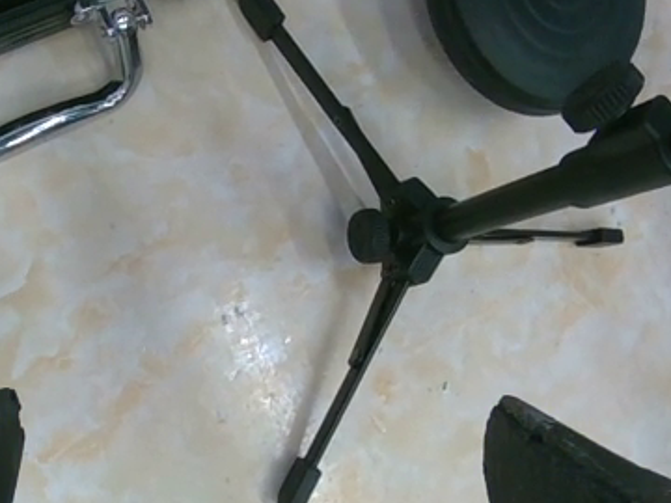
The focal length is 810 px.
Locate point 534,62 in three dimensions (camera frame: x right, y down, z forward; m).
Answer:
(0.082, -0.078, 0.355)

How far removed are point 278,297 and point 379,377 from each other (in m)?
0.058

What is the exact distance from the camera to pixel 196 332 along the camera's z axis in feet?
1.046

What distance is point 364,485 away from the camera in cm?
34.2

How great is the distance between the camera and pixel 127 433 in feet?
0.984

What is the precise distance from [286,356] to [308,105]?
11.0cm

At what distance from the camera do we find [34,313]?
0.956 ft

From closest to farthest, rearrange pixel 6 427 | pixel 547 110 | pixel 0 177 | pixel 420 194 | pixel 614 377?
pixel 6 427
pixel 0 177
pixel 420 194
pixel 547 110
pixel 614 377

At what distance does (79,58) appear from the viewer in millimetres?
313

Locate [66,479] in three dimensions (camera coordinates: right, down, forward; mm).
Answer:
(-101, 85, 287)

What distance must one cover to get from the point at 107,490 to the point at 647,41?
359 mm

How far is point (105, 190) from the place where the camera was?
12.25 inches

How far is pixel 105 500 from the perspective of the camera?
0.292m

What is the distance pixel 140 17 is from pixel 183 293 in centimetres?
10.5

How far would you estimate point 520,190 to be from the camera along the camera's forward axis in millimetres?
278

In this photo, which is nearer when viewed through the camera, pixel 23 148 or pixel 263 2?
pixel 23 148

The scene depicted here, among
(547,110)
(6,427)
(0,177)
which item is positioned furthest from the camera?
(547,110)

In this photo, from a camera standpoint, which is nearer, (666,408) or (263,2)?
(263,2)

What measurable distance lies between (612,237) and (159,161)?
8.78 inches

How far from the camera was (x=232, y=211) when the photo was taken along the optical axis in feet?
1.094

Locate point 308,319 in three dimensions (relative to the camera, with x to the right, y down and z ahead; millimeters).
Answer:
(-12, 29, 342)

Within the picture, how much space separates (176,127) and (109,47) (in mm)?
41

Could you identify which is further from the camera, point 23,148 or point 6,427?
point 23,148
